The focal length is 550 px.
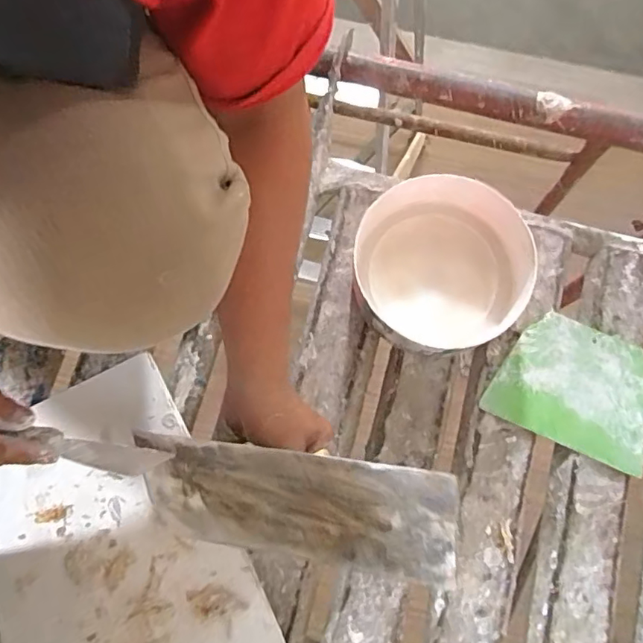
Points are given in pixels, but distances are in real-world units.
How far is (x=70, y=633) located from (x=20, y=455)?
0.25 meters

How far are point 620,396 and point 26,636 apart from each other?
0.62m

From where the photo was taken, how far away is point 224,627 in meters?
0.51

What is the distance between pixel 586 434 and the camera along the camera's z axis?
21.67 inches

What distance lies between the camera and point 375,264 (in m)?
0.61

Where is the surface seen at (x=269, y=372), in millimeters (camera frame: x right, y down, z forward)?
(-43, 42, 456)

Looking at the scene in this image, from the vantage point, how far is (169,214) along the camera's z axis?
24.2 centimetres

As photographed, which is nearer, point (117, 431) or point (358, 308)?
point (117, 431)

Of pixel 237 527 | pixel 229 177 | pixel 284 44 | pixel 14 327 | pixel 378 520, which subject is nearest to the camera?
pixel 14 327

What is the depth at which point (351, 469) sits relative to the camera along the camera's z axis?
1.343 ft

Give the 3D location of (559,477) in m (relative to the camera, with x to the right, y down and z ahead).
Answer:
(0.243, 0.159, 0.562)

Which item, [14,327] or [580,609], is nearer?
[14,327]

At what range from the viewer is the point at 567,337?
57.3cm

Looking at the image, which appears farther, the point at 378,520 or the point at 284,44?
the point at 378,520

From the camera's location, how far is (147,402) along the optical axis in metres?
0.56

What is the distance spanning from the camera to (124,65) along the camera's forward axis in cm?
23.5

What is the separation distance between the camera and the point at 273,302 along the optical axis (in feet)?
1.50

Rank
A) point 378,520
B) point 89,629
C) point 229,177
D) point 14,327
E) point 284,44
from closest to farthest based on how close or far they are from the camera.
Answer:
1. point 14,327
2. point 229,177
3. point 284,44
4. point 378,520
5. point 89,629

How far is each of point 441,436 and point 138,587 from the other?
32.7 centimetres

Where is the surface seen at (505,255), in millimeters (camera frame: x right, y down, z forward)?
(195, -70, 576)

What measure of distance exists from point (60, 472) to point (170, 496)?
0.468 ft

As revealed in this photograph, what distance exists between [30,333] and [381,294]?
0.42 metres

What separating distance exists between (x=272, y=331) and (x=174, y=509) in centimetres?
17.9
